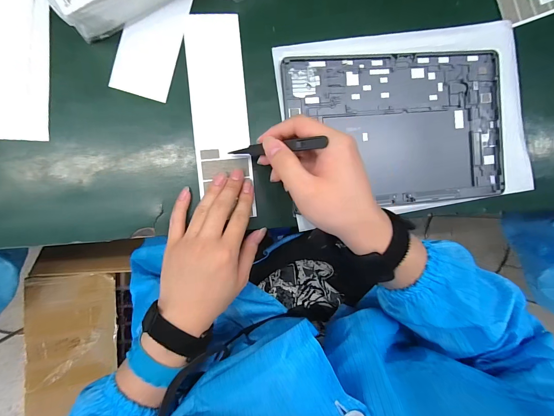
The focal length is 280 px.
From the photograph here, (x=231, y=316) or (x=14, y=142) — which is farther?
(x=231, y=316)

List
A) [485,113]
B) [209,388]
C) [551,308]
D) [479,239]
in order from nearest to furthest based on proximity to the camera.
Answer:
[209,388], [485,113], [551,308], [479,239]

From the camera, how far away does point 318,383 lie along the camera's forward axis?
0.204 meters

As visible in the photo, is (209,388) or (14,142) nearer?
(209,388)

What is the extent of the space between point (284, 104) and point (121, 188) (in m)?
0.193

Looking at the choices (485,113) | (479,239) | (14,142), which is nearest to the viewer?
(14,142)

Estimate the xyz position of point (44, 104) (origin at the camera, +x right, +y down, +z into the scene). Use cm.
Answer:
(-23.3, -10.4, 27.6)

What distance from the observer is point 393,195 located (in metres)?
0.321

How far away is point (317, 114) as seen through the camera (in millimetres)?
305

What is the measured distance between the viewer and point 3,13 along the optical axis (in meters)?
0.264

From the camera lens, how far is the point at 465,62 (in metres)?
0.326

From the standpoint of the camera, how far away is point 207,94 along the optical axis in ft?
0.967

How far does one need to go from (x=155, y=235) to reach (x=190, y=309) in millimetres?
89

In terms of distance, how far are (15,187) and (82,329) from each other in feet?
2.022

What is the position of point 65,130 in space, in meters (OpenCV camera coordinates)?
(-0.215, -0.079, 0.280)

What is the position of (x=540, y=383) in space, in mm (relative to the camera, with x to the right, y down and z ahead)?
(210, 139, 228)

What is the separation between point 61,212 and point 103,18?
192 mm

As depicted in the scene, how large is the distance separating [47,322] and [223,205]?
0.725m

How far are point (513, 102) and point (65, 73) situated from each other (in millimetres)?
497

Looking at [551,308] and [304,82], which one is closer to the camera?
[304,82]

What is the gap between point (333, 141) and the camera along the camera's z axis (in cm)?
21.8

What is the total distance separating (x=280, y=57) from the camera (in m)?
0.294

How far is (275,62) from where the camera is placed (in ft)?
0.981
